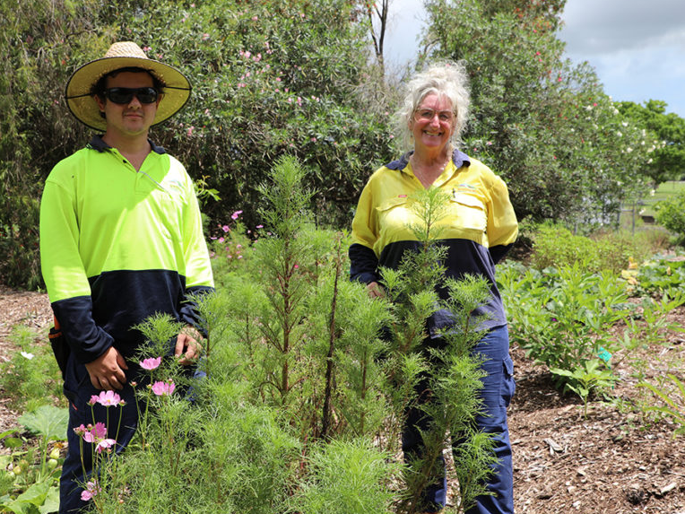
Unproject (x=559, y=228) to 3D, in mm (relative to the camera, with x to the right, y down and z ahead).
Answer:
(3319, -439, 9526)

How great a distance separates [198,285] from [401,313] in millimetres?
719

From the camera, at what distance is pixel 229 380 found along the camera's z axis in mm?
1823

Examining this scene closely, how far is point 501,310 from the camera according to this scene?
7.88 feet

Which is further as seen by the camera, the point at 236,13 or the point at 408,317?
the point at 236,13

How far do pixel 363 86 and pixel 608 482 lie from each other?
7682mm

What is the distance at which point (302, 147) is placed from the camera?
8.23 m

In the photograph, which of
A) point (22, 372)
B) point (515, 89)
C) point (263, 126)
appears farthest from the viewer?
point (515, 89)

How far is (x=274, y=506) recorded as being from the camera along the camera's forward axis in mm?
1594

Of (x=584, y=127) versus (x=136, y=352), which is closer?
(x=136, y=352)

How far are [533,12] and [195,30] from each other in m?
11.4

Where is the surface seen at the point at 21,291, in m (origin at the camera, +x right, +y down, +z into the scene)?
(-3.97, 0.43, 7.64)

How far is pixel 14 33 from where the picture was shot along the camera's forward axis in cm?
746

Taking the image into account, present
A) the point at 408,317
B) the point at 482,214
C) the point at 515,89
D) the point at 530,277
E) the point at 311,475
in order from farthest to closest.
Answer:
the point at 515,89
the point at 530,277
the point at 482,214
the point at 408,317
the point at 311,475

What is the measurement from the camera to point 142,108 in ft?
7.02

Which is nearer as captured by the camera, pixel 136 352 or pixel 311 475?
pixel 311 475

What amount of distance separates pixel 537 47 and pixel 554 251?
17.9 feet

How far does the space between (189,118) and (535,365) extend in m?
5.63

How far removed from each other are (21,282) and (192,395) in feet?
23.7

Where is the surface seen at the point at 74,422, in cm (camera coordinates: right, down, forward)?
(-88, 55, 204)

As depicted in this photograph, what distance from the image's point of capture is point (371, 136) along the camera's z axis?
850 cm

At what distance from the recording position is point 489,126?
10620mm

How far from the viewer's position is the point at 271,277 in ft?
6.59
